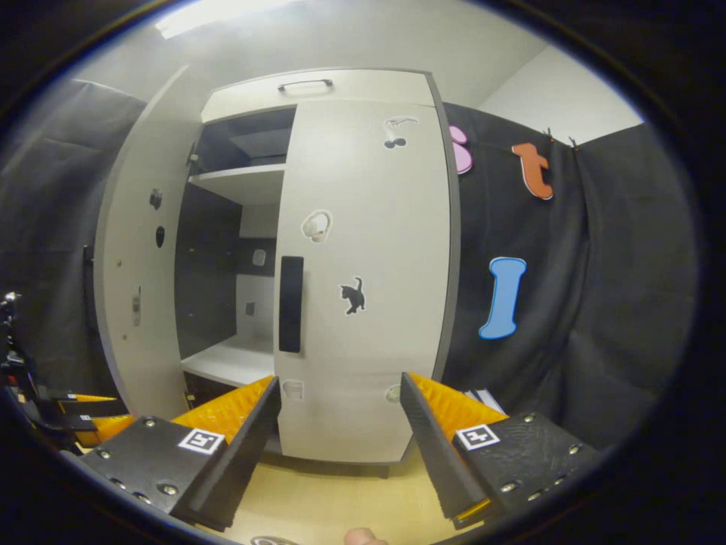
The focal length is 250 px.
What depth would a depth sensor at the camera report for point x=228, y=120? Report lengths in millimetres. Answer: Around 369 millimetres
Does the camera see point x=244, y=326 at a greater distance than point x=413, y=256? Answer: Yes
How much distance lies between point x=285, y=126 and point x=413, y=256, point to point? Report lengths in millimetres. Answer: Around 430 millimetres
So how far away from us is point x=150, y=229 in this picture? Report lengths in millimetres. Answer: Around 290 millimetres
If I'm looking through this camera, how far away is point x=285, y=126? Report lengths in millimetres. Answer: Around 431 millimetres
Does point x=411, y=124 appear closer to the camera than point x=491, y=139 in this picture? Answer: Yes
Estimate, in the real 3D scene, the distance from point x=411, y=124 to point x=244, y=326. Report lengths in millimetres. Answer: Around 735 millimetres
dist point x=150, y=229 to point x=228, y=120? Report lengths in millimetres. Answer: Around 315 millimetres
